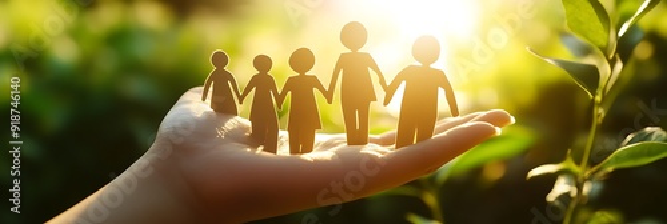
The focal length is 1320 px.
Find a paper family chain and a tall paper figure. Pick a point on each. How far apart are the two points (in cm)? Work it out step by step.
Paper family chain: pixel (351, 94), depth ≈ 67.0 cm
Tall paper figure: pixel (355, 83), depth ≈ 66.6 cm
Offset in the image plane ≈ 0.6 cm
Depth offset = 67.0 − 66.6 = 0.4 cm
Distance = √(offset in the image plane² + depth offset²) = √(0.6² + 0.4²) = 0.7 cm
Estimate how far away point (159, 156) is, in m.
0.663
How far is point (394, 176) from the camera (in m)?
0.620
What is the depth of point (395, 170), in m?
0.618
